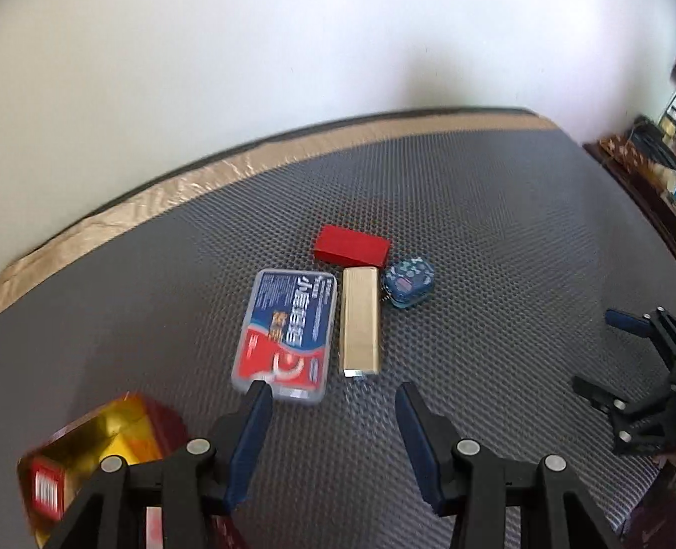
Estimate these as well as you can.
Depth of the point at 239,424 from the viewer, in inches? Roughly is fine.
approx. 3 in

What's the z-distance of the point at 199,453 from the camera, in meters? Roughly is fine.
approx. 0.07 m

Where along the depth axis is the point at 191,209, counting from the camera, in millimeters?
approx. 323 mm

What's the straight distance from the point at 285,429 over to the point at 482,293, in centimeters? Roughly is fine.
approx. 19 cm

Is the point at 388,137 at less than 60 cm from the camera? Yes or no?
yes

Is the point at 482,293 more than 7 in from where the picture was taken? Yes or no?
yes

